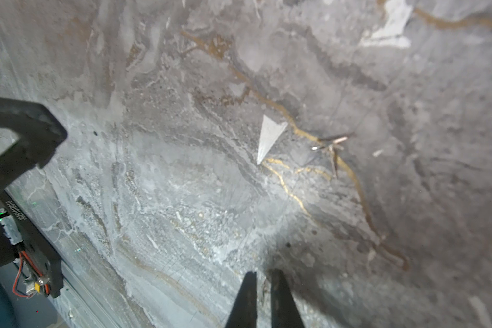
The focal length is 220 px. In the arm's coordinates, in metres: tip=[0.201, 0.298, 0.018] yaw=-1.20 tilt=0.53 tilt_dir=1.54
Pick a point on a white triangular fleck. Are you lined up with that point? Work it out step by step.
White triangular fleck: at (270, 136)
Where the gripper would land: (274, 273)
Gap right in the picture ≈ -0.002 m
Gap up in the picture ≈ 0.059 m
Picture right, in the arm's axes = (cos(yaw), sin(yaw)) = (cos(-1.20), sin(-1.20)) = (0.362, -0.932)
Picture up, in the arm's axes = (-sin(yaw), cos(yaw)) = (0.932, 0.362)
Move = gap right × picture right + gap up × picture up = -0.002 × (0.362, -0.932) + 0.059 × (0.932, 0.362) = (0.054, 0.023) m
Target = tip + move = (0.201, 0.298) + (0.054, 0.023) = (0.255, 0.321) m
Distance to move = √(0.054² + 0.023²) = 0.059 m
Lined up (within 0.02 m)? 0.059 ≥ 0.02, so no
